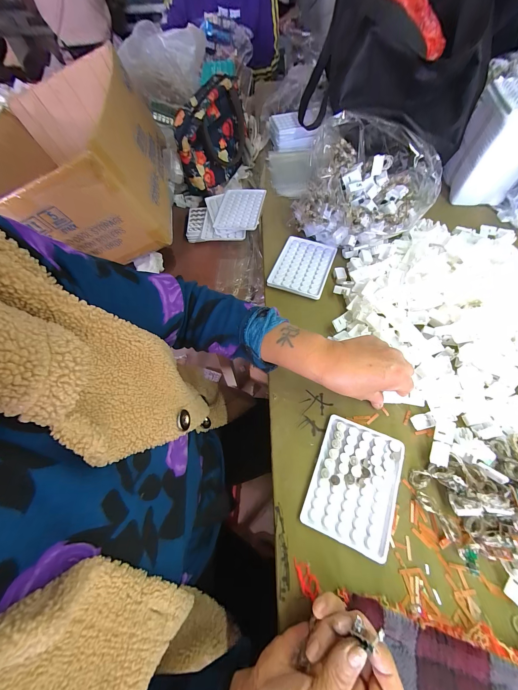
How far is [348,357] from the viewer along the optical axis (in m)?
0.29

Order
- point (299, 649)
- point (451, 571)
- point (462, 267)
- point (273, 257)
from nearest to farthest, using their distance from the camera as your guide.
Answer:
point (299, 649), point (451, 571), point (462, 267), point (273, 257)

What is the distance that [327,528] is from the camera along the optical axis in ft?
0.95

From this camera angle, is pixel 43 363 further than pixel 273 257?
No

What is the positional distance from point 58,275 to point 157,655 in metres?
0.32

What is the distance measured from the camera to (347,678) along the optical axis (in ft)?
0.63

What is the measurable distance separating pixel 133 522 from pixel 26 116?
2.767 feet

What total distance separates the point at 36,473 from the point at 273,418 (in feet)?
0.80

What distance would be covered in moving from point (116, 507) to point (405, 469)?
0.31 meters

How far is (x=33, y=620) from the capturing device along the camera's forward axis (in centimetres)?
13.6

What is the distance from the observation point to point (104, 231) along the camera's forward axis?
1.413 ft

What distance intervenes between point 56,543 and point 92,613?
60 mm

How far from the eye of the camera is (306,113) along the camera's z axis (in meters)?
0.65

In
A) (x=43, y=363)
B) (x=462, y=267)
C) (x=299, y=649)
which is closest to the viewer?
(x=43, y=363)

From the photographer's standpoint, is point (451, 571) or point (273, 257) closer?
point (451, 571)

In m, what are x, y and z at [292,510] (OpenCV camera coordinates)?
(0.039, 0.190, 0.300)

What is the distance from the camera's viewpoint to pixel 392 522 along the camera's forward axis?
0.29 meters

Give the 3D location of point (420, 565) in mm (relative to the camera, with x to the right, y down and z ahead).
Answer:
(169, 231, 274)

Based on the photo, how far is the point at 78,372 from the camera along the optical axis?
168 mm

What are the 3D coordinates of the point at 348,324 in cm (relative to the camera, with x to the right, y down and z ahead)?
(13.9, -3.2, 40.7)

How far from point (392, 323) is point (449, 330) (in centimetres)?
7.4

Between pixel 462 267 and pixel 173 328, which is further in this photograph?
pixel 462 267

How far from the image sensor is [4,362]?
0.454ft
